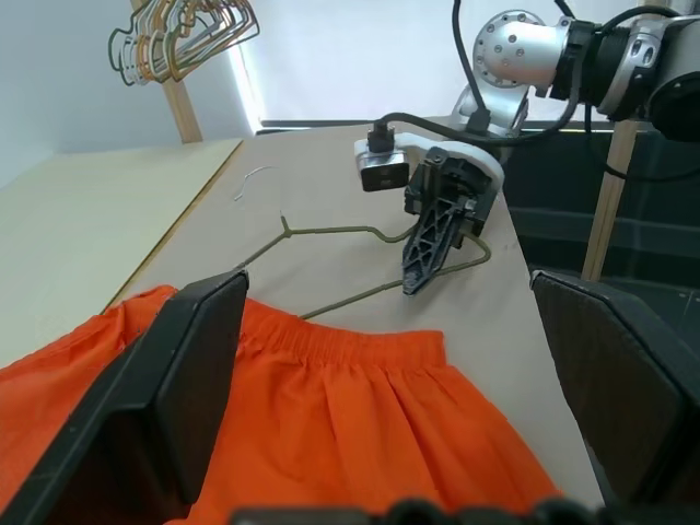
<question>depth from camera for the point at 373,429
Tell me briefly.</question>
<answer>Looking through the camera, the point at 373,429 is about 25.1 cm away.</answer>
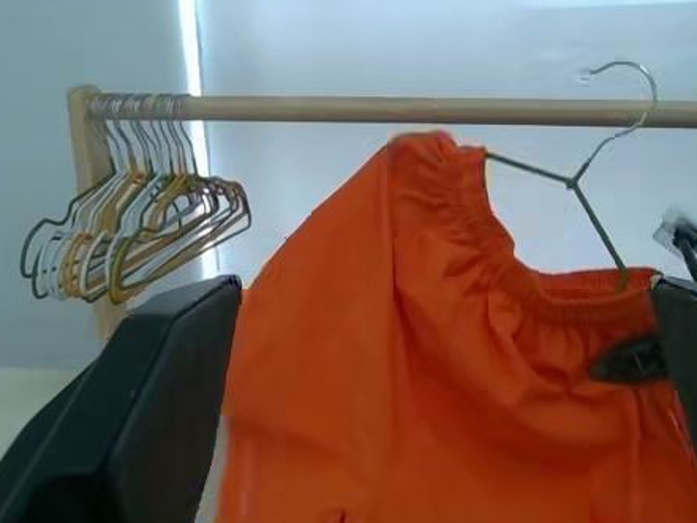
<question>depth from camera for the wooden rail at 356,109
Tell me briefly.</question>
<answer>Looking through the camera, the wooden rail at 356,109 is about 70.0 cm away.</answer>
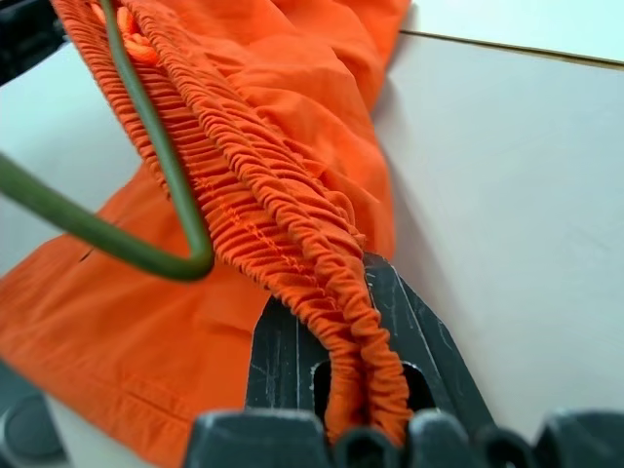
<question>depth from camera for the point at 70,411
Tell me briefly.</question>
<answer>Looking through the camera, the point at 70,411 is about 16.9 cm away.</answer>
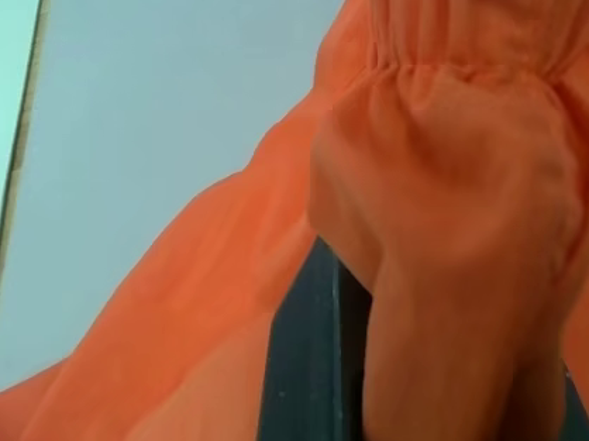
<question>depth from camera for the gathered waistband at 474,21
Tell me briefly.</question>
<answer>Looking through the camera, the gathered waistband at 474,21 is about 6.6 cm away.</answer>
